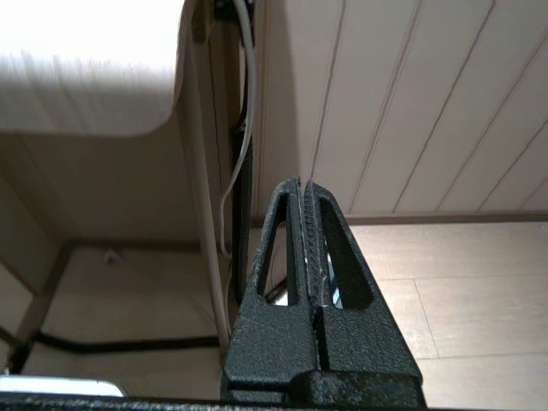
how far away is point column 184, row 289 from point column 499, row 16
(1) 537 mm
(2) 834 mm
(2) 834 mm
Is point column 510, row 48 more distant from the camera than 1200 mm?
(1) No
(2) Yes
(1) No
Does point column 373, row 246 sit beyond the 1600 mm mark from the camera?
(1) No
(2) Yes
(1) No
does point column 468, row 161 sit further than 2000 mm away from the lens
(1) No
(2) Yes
(1) No
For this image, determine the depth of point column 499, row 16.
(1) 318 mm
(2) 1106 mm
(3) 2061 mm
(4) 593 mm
(4) 593 mm
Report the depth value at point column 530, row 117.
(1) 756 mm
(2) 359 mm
(1) 756 mm
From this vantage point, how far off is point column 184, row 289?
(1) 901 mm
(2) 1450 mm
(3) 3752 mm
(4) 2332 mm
(1) 901 mm
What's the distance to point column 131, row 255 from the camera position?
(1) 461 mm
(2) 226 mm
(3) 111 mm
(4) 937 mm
(4) 937 mm
